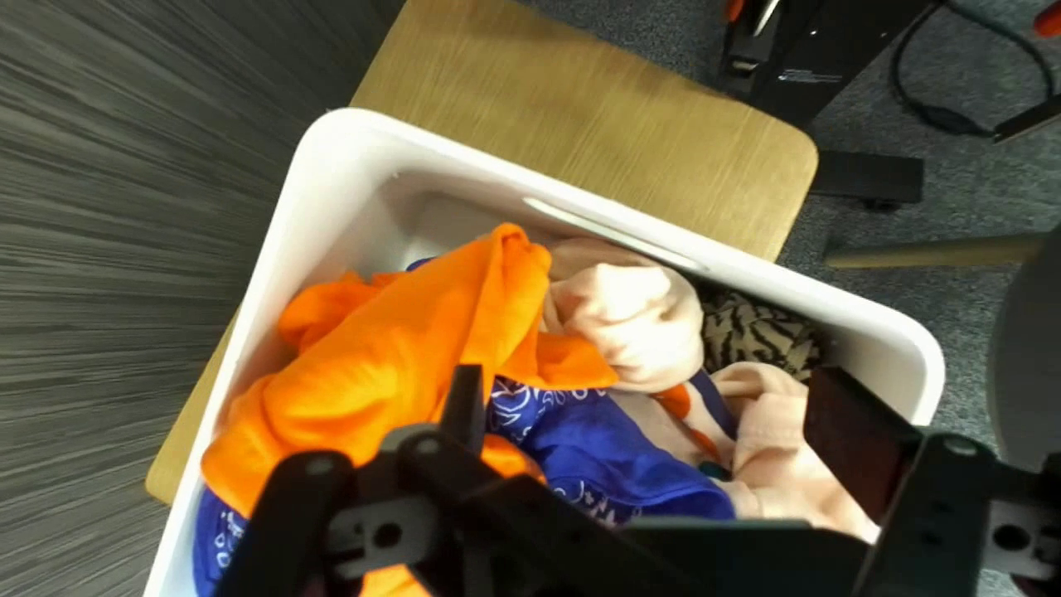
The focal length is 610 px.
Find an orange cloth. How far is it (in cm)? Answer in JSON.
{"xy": [381, 334], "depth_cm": 25.5}
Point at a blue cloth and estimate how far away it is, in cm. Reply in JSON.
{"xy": [609, 471], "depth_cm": 26.5}
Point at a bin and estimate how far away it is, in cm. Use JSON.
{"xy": [395, 193], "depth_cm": 36.5}
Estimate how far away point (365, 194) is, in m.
0.331
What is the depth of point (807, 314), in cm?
28.6
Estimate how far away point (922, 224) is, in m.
1.033
